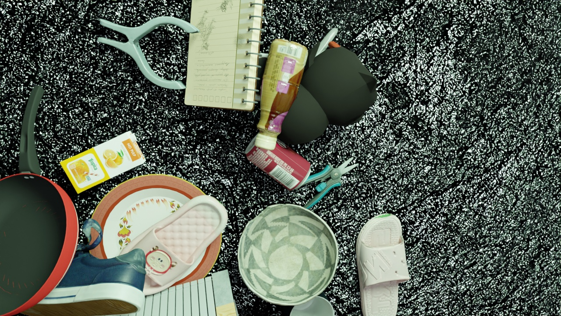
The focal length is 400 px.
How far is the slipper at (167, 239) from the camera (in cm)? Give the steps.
Opposite edges: (145, 267), (227, 212)
Actual span across the line of sight ≈ 17.0 cm
Apparent span = √((227 - 145)² + (267 - 212)²) = 99 px
Depth = focal length × actual span / apparent span = 400 × 17.0 / 99 = 68.7 cm
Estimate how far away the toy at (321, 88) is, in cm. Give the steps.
Opposite edges: (340, 46), (305, 143)
Actual span across the line of sight ≈ 17.6 cm
Apparent span = √((340 - 305)² + (143 - 46)²) = 103 px
Depth = focal length × actual span / apparent span = 400 × 17.6 / 103 = 68.3 cm
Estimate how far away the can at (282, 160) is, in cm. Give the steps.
Opposite edges: (251, 141), (305, 180)
Actual span across the line of sight ≈ 12.2 cm
Apparent span = √((305 - 251)² + (180 - 141)²) = 67 px
Depth = focal length × actual span / apparent span = 400 × 12.2 / 67 = 72.8 cm
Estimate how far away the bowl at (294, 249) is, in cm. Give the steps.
Opposite edges: (288, 204), (288, 305)
Actual span across the line of sight ≈ 18.6 cm
Apparent span = 305 - 204 = 101 px
Depth = focal length × actual span / apparent span = 400 × 18.6 / 101 = 73.7 cm
